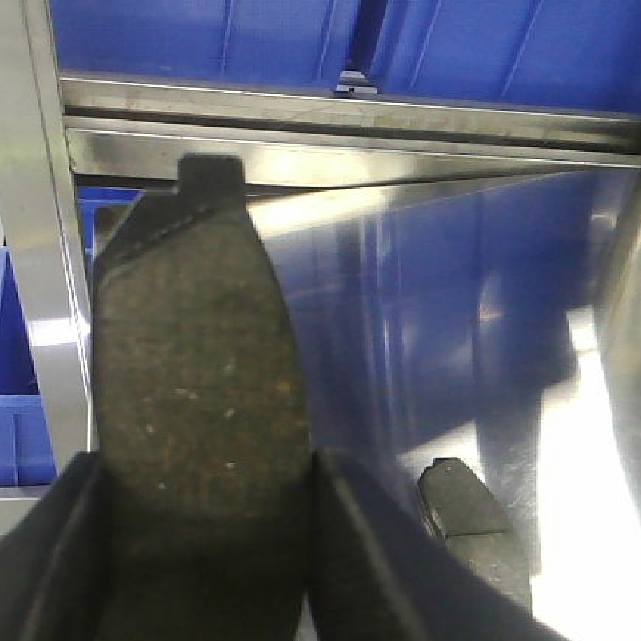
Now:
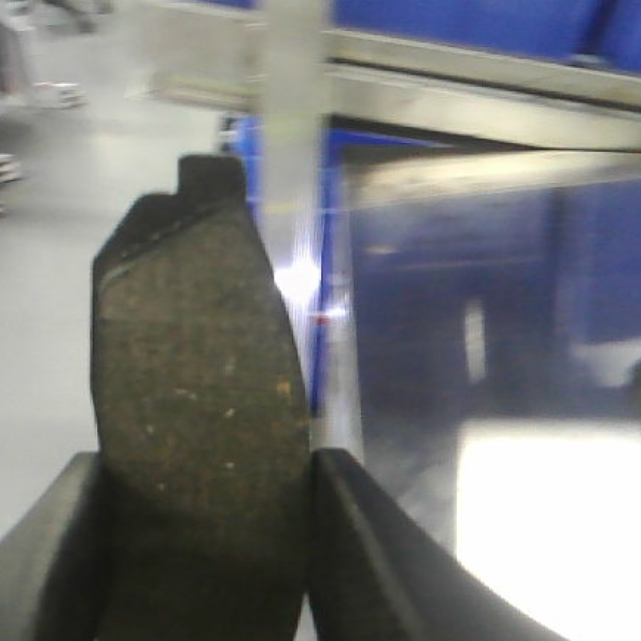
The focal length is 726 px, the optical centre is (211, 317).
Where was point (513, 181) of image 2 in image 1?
[289, 235]
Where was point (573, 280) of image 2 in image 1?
[356, 359]
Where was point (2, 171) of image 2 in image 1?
out of view
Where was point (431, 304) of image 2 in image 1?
hidden
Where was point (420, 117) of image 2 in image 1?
hidden
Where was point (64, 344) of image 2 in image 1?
out of view
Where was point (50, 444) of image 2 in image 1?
out of view
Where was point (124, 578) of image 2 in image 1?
on the gripper
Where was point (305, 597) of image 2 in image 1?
on the gripper
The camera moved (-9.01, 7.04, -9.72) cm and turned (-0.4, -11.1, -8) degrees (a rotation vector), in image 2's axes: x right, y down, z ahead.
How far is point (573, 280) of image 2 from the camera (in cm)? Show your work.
In image 1: (356, 359)
Lens distortion: small
Without the rotation = (356, 359) rotated by (0.4, 11.1, 8) degrees = (502, 387)
Parallax in y = 387 - 280 = 107 px
Pixels from centre = 387 - 317 = 70 px
Depth = (focal length * move down - pixels from centre * move ahead) / parallax = (726 * 7.04 - 70 * (-9.72)) / 107 = (5111.04 - (-680.4)) / 107 = 5791.44 / 107 = 54.1 cm
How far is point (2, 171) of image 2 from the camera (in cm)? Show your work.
In image 1: out of view, so can't triangulate
Estimated depth: about 243.3 cm
